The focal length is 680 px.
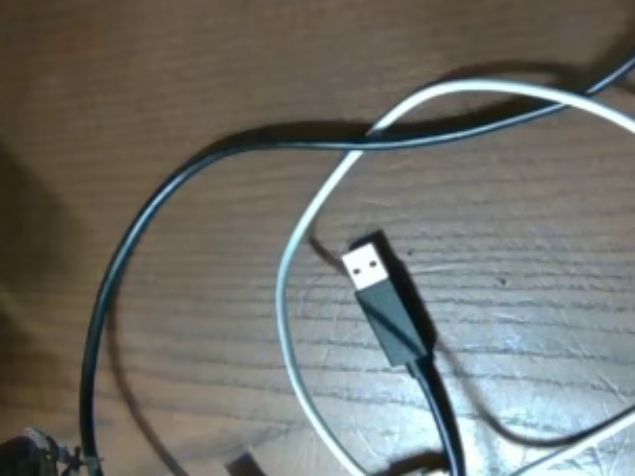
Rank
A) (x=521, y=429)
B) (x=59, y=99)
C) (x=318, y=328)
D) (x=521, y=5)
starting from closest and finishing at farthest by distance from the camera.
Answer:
(x=521, y=5) < (x=521, y=429) < (x=318, y=328) < (x=59, y=99)

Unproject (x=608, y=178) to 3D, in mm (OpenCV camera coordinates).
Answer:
(81, -17, 182)

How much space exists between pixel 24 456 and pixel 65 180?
0.581ft

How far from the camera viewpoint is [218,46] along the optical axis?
8.61 inches

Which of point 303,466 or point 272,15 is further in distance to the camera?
point 303,466

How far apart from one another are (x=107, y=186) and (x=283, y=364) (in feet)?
0.285

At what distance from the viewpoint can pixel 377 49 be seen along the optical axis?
0.655 feet

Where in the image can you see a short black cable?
(90, 374)

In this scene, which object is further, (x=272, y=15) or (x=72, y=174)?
(x=72, y=174)

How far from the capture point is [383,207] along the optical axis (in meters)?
0.208

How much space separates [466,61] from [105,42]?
12.1 centimetres

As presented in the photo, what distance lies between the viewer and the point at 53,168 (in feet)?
0.826

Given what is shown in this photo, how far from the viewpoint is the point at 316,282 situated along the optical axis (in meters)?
0.221

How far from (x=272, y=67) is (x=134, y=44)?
0.163ft

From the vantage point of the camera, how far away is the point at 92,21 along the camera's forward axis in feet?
0.768

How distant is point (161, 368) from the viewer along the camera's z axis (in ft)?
0.823

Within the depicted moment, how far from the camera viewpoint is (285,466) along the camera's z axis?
23.9cm

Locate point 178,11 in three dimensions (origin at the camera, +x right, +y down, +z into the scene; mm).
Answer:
(-43, -71, 222)
